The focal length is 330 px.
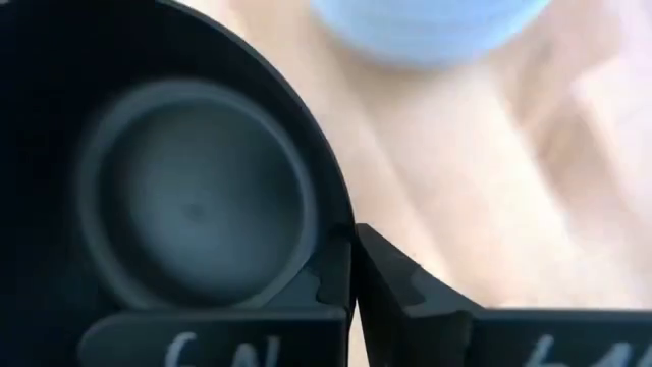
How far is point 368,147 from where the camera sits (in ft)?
0.794

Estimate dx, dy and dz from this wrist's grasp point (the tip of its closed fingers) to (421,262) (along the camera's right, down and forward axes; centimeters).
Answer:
(5.9, 3.9, 13.1)

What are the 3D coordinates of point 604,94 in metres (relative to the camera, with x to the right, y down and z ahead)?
(0.193, -0.062, 0.226)

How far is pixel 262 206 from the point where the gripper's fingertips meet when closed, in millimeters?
64

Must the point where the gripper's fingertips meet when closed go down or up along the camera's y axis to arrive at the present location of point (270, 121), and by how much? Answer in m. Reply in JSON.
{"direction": "up", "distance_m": 0.047}

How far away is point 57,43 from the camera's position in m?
0.125

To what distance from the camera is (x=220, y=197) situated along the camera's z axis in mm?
159

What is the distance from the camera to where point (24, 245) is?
0.468 ft

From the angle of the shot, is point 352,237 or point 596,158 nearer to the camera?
point 352,237

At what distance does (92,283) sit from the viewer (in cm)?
15.6

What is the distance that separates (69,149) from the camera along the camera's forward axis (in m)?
0.149

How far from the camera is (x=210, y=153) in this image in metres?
0.157

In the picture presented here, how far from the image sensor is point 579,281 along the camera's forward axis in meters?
0.230

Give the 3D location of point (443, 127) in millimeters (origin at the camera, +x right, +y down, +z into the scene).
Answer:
(84, -40, 237)

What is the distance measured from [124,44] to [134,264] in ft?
0.332

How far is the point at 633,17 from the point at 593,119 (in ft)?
0.238

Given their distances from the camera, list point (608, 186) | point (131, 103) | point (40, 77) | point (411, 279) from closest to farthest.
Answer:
point (411, 279) < point (40, 77) < point (131, 103) < point (608, 186)

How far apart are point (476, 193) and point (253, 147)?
16.5cm

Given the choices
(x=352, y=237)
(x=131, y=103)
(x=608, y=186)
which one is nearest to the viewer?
(x=352, y=237)

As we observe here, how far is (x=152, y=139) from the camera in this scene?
0.512 feet

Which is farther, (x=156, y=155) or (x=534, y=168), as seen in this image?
(x=534, y=168)

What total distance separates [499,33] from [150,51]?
19.0cm

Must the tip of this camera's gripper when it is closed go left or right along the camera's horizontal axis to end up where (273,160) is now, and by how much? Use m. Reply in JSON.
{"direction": "left", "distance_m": 0.035}

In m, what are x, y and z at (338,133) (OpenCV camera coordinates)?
(0.009, -0.037, 0.244)

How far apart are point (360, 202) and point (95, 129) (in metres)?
0.166

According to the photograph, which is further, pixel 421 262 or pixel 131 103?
pixel 421 262

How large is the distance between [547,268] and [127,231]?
10.50 inches
